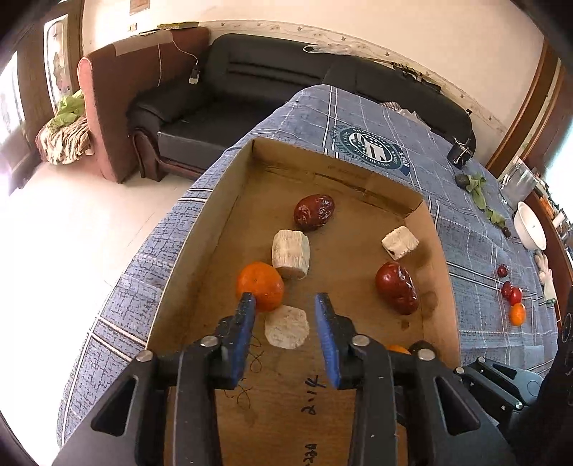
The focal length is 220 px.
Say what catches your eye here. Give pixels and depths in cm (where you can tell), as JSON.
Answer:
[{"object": "blue checked cloth", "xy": [476, 251]}, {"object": "pale chunk", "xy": [286, 327], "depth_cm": 12.6}, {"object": "orange", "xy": [259, 284], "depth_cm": 12.9}, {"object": "cardboard tray", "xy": [229, 200], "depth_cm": 18.1}]

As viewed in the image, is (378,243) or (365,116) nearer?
(378,243)

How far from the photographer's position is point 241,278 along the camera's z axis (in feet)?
0.432

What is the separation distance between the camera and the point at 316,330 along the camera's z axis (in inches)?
5.69

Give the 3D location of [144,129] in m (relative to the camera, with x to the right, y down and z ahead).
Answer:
(-0.791, -0.628, 0.930)

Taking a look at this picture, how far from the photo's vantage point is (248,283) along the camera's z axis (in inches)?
5.08

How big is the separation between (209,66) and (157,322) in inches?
62.51

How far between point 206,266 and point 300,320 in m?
0.077

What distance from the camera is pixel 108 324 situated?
116mm

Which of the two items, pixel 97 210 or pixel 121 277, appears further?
pixel 97 210

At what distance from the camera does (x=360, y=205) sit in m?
0.227

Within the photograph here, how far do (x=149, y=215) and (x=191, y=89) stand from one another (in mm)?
799

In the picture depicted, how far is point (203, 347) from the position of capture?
0.246 ft

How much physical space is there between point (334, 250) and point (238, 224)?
8.4 cm

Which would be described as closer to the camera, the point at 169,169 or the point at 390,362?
the point at 390,362

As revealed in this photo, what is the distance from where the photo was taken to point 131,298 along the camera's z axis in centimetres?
13.1

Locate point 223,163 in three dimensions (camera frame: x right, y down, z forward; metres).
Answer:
(-0.071, -0.089, 0.235)

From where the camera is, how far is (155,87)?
915 millimetres
